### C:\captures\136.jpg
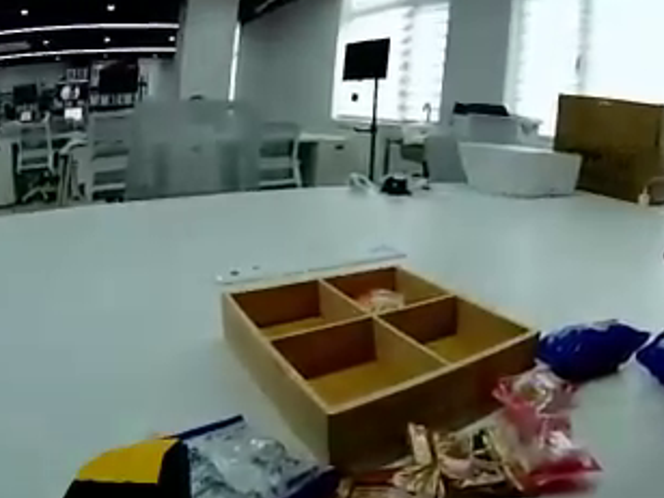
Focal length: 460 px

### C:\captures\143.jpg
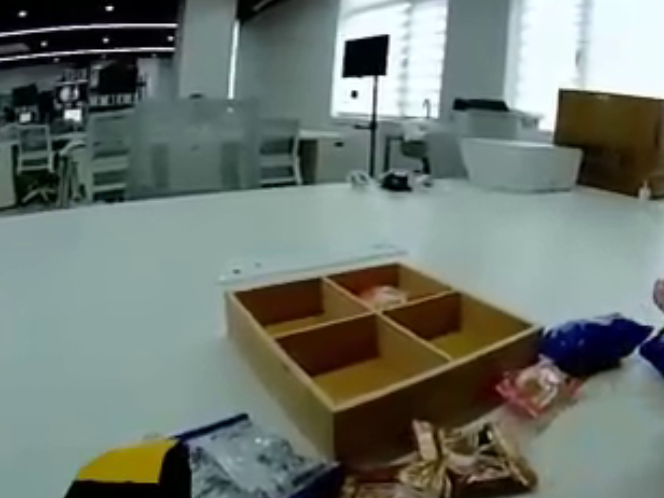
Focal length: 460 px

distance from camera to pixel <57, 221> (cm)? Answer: 87.0
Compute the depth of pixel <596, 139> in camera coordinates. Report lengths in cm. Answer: 152.5
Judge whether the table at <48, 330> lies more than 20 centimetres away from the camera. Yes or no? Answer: yes
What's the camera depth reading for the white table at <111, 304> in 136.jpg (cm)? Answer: 49.0
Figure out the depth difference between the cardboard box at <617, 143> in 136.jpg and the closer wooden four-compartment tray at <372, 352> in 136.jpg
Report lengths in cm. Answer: 105.9
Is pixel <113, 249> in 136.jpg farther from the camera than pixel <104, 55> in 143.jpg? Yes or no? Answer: no
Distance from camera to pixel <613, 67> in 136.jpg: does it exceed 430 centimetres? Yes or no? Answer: no
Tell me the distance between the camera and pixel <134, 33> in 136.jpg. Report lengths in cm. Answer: 573.5
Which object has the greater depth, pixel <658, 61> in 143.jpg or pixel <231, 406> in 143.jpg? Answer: pixel <658, 61> in 143.jpg
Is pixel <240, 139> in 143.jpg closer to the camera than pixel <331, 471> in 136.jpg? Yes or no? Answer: no
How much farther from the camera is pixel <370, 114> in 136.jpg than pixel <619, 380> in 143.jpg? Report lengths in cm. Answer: 387.9
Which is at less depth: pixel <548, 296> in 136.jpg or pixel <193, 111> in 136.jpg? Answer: pixel <548, 296> in 136.jpg
